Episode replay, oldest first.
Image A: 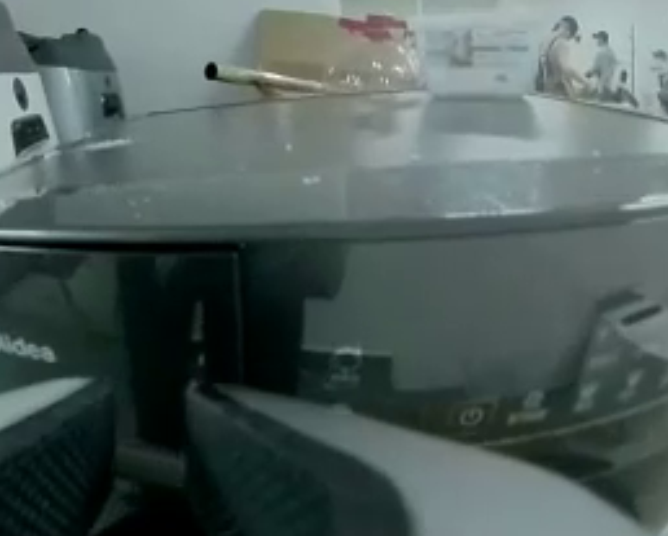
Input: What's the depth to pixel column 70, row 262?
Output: 0.111 m or so.
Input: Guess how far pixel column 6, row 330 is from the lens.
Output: Estimated at 0.115 m.
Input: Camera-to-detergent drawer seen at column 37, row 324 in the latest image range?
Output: I'd say 0.116 m.
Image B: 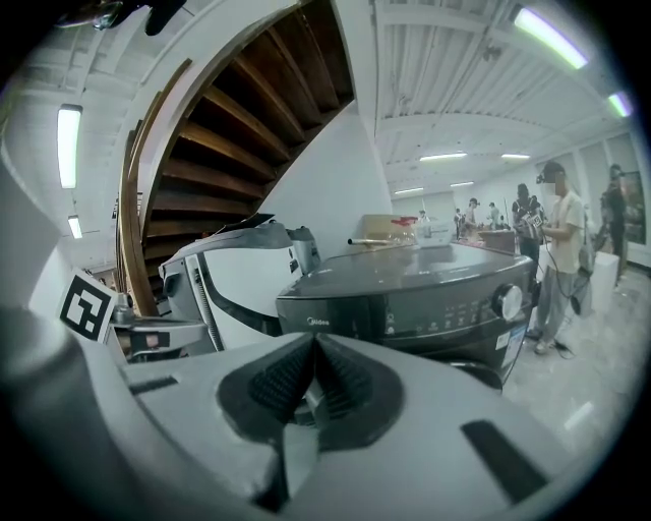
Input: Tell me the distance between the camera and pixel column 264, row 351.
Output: About 0.077 m from the camera.
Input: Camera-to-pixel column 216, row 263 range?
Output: Estimated at 0.505 m.
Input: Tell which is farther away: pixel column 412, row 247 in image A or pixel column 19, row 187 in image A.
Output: Pixel column 19, row 187 in image A sits farther back.
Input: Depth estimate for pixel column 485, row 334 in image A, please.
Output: That's 0.149 m.
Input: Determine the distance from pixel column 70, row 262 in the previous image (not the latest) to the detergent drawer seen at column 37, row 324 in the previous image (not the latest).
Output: I get 0.031 m.
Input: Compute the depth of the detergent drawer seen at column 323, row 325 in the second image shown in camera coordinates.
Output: I'd estimate 0.287 m.
